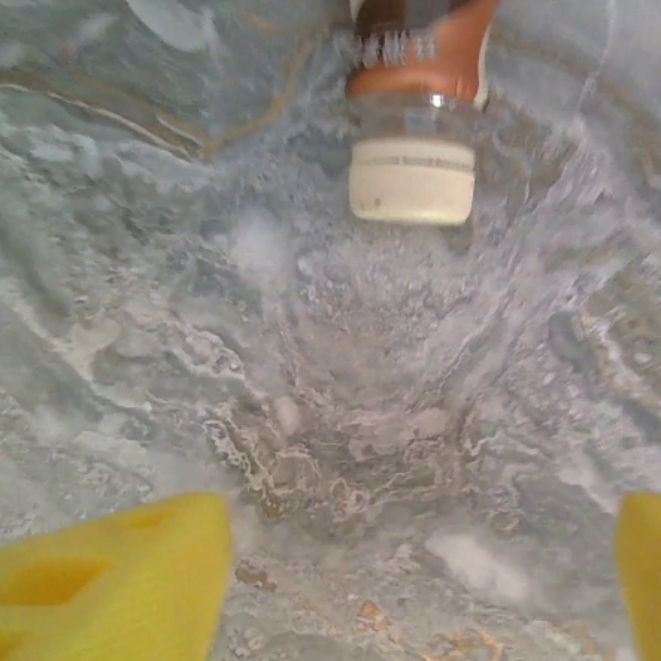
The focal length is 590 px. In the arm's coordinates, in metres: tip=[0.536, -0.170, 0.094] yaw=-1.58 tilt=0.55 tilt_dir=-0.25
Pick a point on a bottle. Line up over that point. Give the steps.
Bottle: pixel (424, 3)
Going straight down, the gripper lands at: (383, 453)
Error right in the image ≈ 0.006 m
Error up in the image ≈ 0.108 m
Image right, in the arm's axes = (cos(yaw), sin(yaw)) = (cos(-1.58), sin(-1.58)) = (-0.009, -1.000)
Image up, in the arm's axes = (-sin(yaw), cos(yaw)) = (1.000, -0.009)
Move = error right · image right + error up · image up = 0.006 · (-0.009, -1.000) + 0.108 · (1.000, -0.009) = (0.108, -0.007) m
Target = tip + move = (0.536, -0.170) + (0.108, -0.007) = (0.644, -0.177) m
Distance to move = √(0.108² + (-0.007)²) = 0.108 m
Lined up before the move (within 0.02 m)? 0.108 ≥ 0.02, so no
